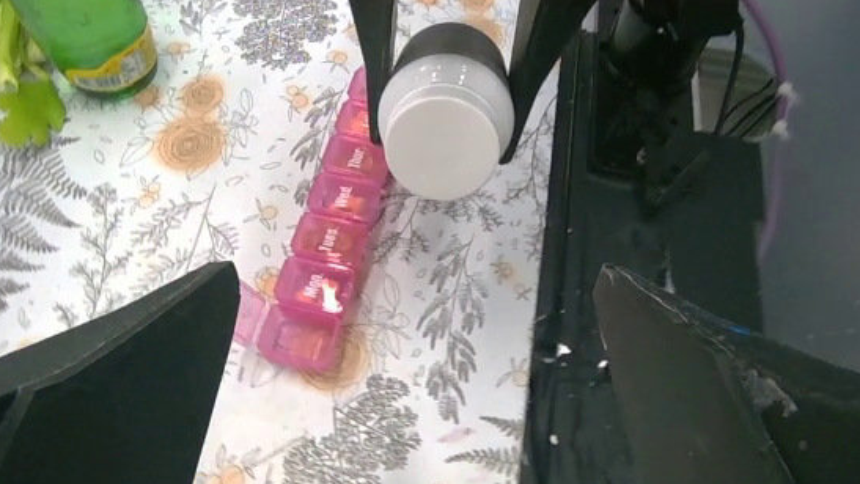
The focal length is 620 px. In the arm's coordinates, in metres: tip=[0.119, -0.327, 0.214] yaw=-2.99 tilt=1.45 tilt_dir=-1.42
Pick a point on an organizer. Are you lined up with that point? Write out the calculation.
Organizer: at (334, 228)
Spot straight below the gripper: (404, 448)
Offset right in the picture ≈ -0.043 m
Offset up in the picture ≈ 0.112 m
Picture right, in the arm's axes = (cos(yaw), sin(yaw)) = (cos(-2.99), sin(-2.99)) = (-0.989, -0.151)
Picture up, in the arm's axes = (-sin(yaw), cos(yaw)) = (0.151, -0.989)
Move = offset right × picture right + offset up × picture up = -0.043 × (-0.989, -0.151) + 0.112 × (0.151, -0.989) = (0.059, -0.104) m
Goal = tip + move = (0.119, -0.327) + (0.059, -0.104) = (0.178, -0.431) m
Length of the move = √(0.059² + (-0.104)²) = 0.120 m
Lined up (within 0.02 m)? 0.120 ≥ 0.02, so no
